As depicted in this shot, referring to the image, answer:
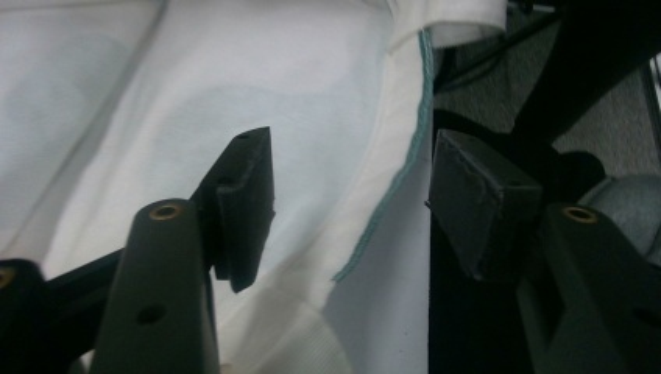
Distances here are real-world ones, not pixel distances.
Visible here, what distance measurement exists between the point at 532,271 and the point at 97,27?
0.231 meters

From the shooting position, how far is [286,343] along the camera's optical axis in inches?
5.93

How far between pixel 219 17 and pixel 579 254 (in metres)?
0.202

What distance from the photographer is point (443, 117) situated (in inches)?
13.64

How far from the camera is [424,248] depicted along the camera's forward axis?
17.3cm

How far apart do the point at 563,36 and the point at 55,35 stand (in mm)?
360

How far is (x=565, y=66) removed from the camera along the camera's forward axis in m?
0.302

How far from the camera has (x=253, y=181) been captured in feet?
0.287

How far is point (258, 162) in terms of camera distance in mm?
93

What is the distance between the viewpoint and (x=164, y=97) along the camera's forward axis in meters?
0.184

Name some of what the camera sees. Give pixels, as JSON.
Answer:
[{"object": "green-stitched hem", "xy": [395, 187]}]

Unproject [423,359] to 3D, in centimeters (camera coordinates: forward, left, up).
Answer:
(15.7, -4.3, -8.0)

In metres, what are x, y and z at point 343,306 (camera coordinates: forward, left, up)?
(0.160, -0.006, -0.056)

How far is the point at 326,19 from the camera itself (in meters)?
0.192

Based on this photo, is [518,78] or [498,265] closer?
[498,265]

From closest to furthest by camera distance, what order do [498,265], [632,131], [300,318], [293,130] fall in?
[498,265] → [300,318] → [293,130] → [632,131]

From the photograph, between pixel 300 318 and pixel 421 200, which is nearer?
pixel 300 318

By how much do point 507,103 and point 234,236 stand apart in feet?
3.316
